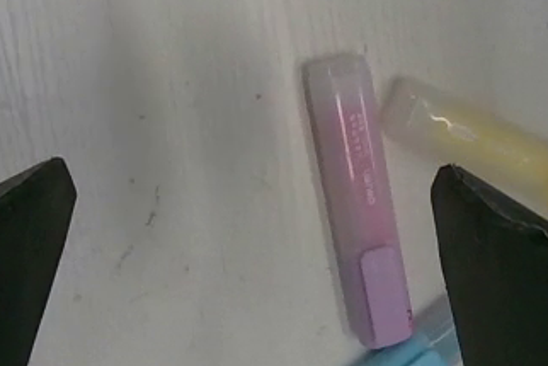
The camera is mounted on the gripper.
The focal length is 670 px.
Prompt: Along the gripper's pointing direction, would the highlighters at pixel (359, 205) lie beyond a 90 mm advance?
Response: nope

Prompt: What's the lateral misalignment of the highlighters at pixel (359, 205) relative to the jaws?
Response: Lining my fingers up with the highlighters at pixel (359, 205) takes a sideways move of 3.7 cm to the right.

